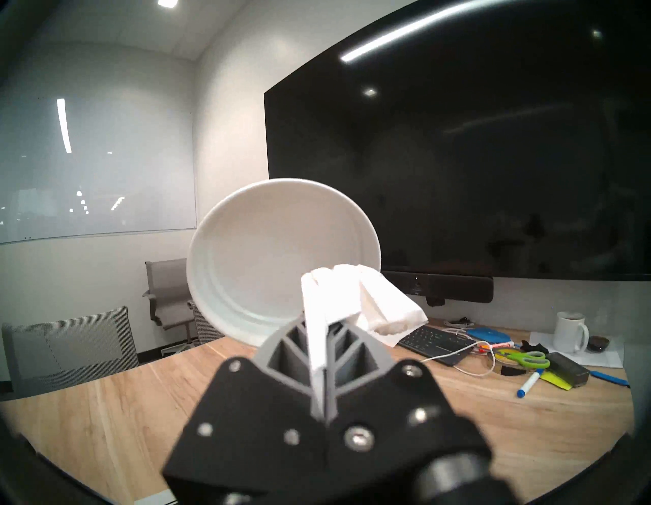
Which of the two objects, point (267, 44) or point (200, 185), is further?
point (200, 185)

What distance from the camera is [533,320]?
0.69 meters

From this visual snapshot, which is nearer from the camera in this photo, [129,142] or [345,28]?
[345,28]

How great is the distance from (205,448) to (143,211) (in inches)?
103.13

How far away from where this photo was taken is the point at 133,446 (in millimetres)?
349

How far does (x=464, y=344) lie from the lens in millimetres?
654

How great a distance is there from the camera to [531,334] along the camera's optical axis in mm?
685

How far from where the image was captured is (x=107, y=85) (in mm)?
1725

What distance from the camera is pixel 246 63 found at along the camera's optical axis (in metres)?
1.64

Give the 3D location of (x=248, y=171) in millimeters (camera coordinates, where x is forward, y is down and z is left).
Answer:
(1700, -555, 528)

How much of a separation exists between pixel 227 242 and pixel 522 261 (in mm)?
741

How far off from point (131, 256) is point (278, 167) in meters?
1.72

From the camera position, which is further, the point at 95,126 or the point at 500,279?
the point at 95,126

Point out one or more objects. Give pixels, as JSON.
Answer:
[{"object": "tissue", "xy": [346, 303]}]

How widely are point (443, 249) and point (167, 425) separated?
84.6 centimetres

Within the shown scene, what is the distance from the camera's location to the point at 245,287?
0.23 meters

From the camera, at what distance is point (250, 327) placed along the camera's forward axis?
9.40 inches

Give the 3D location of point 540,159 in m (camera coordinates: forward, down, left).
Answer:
(0.545, -0.236, -0.557)
